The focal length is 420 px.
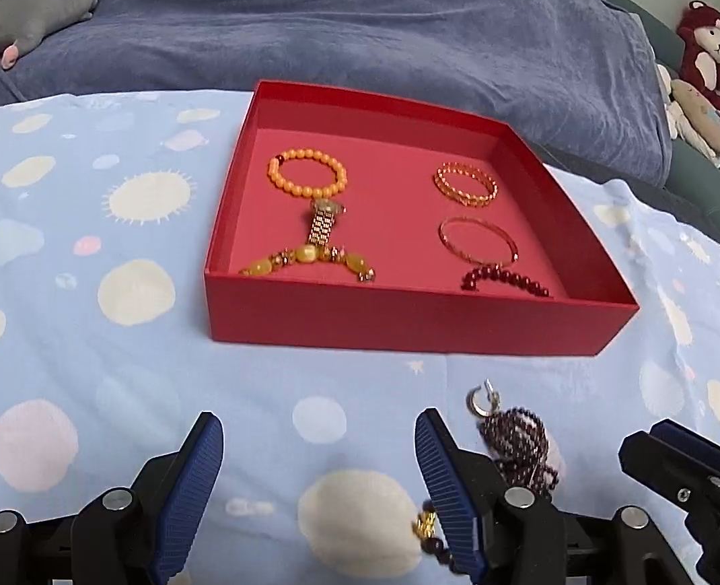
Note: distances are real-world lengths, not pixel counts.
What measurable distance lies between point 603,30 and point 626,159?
0.55 m

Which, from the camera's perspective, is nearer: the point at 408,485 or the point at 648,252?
the point at 408,485

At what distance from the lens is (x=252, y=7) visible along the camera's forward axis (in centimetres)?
92.6

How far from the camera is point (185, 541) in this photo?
0.240 ft

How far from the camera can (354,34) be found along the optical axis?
2.844ft

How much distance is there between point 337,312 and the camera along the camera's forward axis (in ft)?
0.60

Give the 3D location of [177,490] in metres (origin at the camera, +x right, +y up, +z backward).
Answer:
(-0.039, -0.043, -0.076)

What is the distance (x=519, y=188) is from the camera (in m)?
0.35

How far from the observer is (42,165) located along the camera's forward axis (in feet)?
0.88

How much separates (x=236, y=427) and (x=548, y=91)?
43.80 inches

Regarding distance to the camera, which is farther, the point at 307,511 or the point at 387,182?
the point at 387,182

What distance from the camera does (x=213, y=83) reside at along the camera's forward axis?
2.383ft

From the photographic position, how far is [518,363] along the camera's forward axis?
0.738 ft

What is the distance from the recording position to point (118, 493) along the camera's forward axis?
68 mm

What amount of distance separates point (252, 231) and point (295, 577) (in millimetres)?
197

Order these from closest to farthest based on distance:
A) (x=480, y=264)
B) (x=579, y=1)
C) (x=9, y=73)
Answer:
1. (x=480, y=264)
2. (x=9, y=73)
3. (x=579, y=1)

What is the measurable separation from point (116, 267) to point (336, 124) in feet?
0.77

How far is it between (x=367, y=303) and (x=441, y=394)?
6.3cm

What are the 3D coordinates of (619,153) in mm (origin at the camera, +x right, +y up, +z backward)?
(754, 401, -974)

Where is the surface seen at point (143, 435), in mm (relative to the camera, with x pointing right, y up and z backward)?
(-91, -61, -151)

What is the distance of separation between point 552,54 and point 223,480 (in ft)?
4.67

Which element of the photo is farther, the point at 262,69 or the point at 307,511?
the point at 262,69

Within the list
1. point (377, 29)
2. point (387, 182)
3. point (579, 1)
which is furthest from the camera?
point (579, 1)
